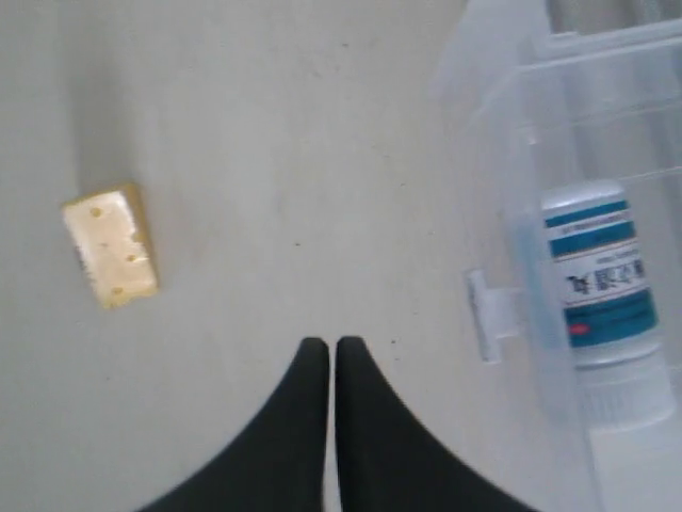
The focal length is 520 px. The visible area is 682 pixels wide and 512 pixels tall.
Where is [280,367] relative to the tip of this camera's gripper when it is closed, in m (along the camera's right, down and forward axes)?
(-0.035, 0.049, 0.199)

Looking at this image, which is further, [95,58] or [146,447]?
[95,58]

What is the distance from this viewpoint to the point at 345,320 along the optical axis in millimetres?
329

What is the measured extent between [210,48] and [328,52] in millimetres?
78

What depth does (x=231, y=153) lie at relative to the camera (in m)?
0.336

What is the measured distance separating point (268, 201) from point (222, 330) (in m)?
0.085

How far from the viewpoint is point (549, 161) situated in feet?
1.006

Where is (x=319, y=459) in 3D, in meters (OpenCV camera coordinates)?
(-0.003, 0.032, 0.074)

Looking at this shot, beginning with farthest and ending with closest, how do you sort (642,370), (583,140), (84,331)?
(84,331) > (583,140) > (642,370)

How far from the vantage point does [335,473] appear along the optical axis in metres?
0.105

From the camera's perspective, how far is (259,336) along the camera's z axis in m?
0.320

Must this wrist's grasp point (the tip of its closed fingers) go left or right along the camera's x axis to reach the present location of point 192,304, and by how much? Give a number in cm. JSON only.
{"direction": "left", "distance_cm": 8.8}

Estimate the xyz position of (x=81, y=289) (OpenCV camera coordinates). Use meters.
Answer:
(-0.151, 0.033, 0.310)

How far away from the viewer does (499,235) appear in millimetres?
352

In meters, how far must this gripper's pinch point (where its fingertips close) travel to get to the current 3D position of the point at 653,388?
0.102

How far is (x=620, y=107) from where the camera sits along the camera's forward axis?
0.832 ft

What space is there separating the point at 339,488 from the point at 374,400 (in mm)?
25

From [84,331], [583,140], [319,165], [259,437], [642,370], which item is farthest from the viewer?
[319,165]

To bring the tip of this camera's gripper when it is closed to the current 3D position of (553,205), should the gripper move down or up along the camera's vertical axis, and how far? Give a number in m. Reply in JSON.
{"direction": "up", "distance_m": 0.040}

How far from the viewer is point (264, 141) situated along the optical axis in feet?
1.115

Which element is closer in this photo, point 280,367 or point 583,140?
point 583,140

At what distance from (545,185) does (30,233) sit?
30.4 cm

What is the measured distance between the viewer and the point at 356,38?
0.360 metres

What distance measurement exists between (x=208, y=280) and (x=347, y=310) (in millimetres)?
88

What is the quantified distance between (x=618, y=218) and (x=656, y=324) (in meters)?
0.034

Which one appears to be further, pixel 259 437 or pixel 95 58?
pixel 95 58

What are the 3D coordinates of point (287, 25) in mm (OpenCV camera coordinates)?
(-35, -140, 354)
